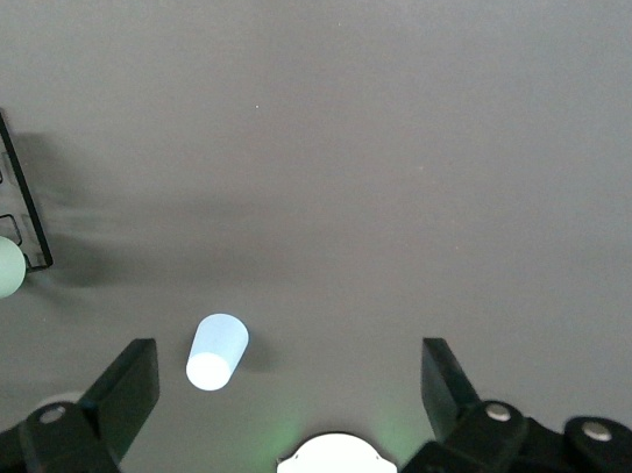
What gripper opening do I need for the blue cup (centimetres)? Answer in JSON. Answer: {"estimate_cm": 6.7}
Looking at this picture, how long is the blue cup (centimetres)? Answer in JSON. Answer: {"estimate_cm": 10.7}
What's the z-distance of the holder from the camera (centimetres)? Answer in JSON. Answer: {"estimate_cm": 60.5}
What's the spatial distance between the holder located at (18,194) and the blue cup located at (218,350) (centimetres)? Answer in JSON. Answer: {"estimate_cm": 34.4}
